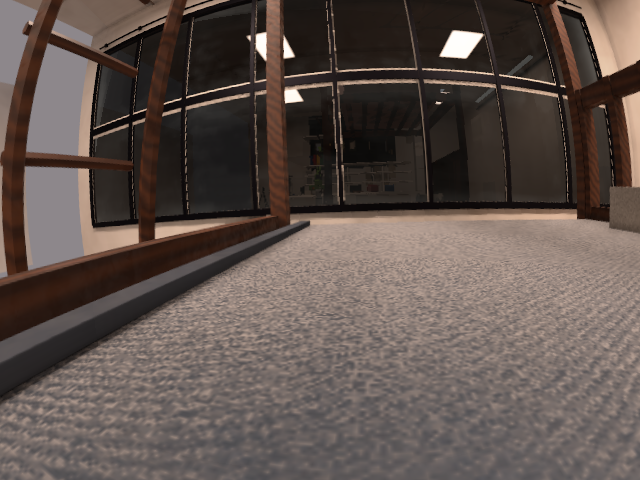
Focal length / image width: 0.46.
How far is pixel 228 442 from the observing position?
3.85 inches

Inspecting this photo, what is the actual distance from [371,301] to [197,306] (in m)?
0.169

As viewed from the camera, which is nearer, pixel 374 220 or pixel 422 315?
pixel 422 315

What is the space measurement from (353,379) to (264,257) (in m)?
0.390

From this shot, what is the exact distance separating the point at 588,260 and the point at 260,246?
59.4 centimetres

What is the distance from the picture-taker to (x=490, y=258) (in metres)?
0.401

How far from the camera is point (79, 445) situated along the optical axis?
0.075 meters

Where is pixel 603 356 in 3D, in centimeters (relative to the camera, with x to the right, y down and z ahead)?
(17.5, 7.2, 11.0)

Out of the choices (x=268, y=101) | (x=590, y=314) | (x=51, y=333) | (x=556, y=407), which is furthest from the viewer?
(x=268, y=101)

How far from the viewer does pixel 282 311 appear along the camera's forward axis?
0.253m

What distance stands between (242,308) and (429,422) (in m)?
0.199

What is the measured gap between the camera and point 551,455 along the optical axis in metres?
0.065

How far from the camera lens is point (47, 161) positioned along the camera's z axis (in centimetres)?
36.5

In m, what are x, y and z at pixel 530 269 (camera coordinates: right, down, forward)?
(0.279, 0.039, 0.318)

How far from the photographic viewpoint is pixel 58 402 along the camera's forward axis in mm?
97

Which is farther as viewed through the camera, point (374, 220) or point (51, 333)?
point (374, 220)

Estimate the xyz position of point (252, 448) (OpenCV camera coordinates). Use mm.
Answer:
(-27, 84, 95)

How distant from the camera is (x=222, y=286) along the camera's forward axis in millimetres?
337

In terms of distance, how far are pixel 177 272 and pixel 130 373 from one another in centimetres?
20.0

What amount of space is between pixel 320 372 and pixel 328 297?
0.133 meters

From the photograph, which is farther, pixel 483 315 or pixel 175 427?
pixel 483 315

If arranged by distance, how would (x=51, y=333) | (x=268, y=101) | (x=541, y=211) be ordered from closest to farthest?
(x=51, y=333) → (x=268, y=101) → (x=541, y=211)

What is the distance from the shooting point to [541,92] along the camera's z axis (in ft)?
6.047
